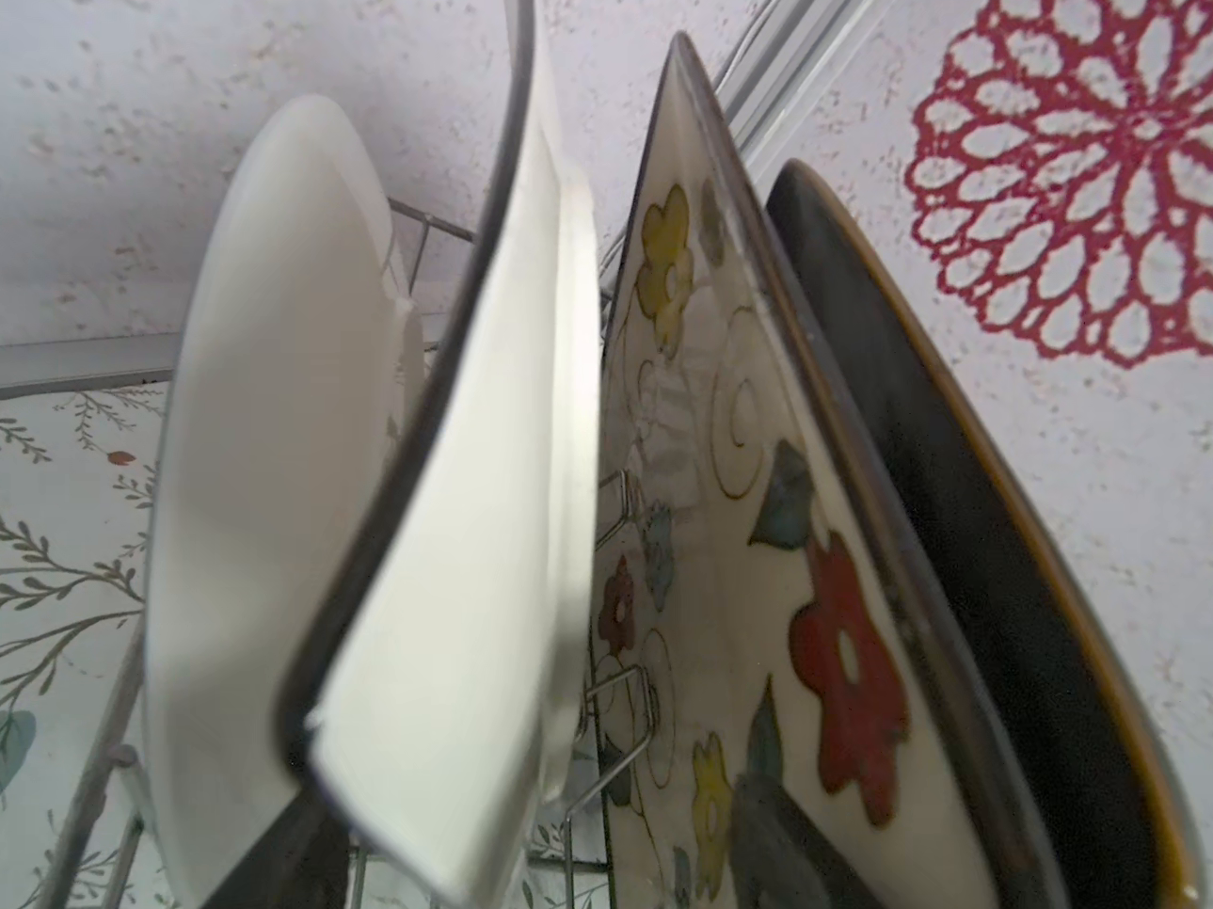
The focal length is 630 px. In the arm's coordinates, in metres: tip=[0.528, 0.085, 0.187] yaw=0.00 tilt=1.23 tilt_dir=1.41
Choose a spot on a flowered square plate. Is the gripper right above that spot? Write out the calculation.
Flowered square plate: pixel (753, 528)
Where the gripper would land: (538, 812)
Gap right in the image ~ 0.044 m
Gap up in the image ~ 0.053 m
Image right, in the arm's axes = (cos(yaw), sin(yaw)) = (cos(0.00), sin(0.00)) = (1.000, 0.000)
Image up, in the arm's axes = (-sin(yaw), cos(yaw)) = (0.000, 1.000)
Move = gap right * image right + gap up * image up = 0.044 * (1.000, 0.000) + 0.053 * (0.000, 1.000) = (0.044, 0.053) m
Goal = tip + move = (0.528, 0.085) + (0.044, 0.053) = (0.572, 0.138) m
Length of the move = sqrt(0.044**2 + 0.053**2) = 0.069 m
Lined up (within 0.02 m)? 0.069 >= 0.02, so no
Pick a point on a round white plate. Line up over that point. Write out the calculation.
Round white plate: pixel (254, 487)
Where the gripper would land: (538, 812)
Gap right in the image ~ -0.052 m
Gap up in the image ~ 0.040 m
Image right, in the arm's axes = (cos(yaw), sin(yaw)) = (cos(0.00), sin(0.00)) = (1.000, 0.000)
Image up, in the arm's axes = (-sin(yaw), cos(yaw)) = (0.000, 1.000)
Move = gap right * image right + gap up * image up = -0.052 * (1.000, 0.000) + 0.040 * (0.000, 1.000) = (-0.052, 0.040) m
Goal = tip + move = (0.528, 0.085) + (-0.052, 0.040) = (0.476, 0.125) m
Length of the move = sqrt((-0.052)**2 + 0.040**2) = 0.066 m
Lined up to begin with (within 0.02 m)? 0.066 >= 0.02, so no
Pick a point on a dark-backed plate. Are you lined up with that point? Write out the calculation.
Dark-backed plate: pixel (1015, 586)
Where the gripper would land: (538, 812)
Gap right in the image ~ 0.077 m
Gap up in the image ~ 0.033 m
Image right, in the arm's axes = (cos(yaw), sin(yaw)) = (cos(0.00), sin(0.00)) = (1.000, 0.000)
Image up, in the arm's axes = (-sin(yaw), cos(yaw)) = (0.000, 1.000)
Move = gap right * image right + gap up * image up = 0.077 * (1.000, 0.000) + 0.033 * (0.000, 1.000) = (0.077, 0.033) m
Goal = tip + move = (0.528, 0.085) + (0.077, 0.033) = (0.605, 0.118) m
Length of the move = sqrt(0.077**2 + 0.033**2) = 0.084 m
Lined up (within 0.02 m)? 0.084 >= 0.02, so no
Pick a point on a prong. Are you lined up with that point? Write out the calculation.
Prong: pixel (630, 683)
Where the gripper would land: (538, 812)
Gap right in the image ~ 0.082 m
Gap up in the image ~ 0.072 m
Image right, in the arm's axes = (cos(yaw), sin(yaw)) = (cos(0.00), sin(0.00)) = (1.000, 0.000)
Image up, in the arm's axes = (-sin(yaw), cos(yaw)) = (0.000, 1.000)
Move = gap right * image right + gap up * image up = 0.082 * (1.000, 0.000) + 0.072 * (0.000, 1.000) = (0.082, 0.072) m
Goal = tip + move = (0.528, 0.085) + (0.082, 0.072) = (0.610, 0.157) m
Length of the move = sqrt(0.082**2 + 0.072**2) = 0.109 m
Lined up (within 0.02 m)? 0.109 >= 0.02, so no
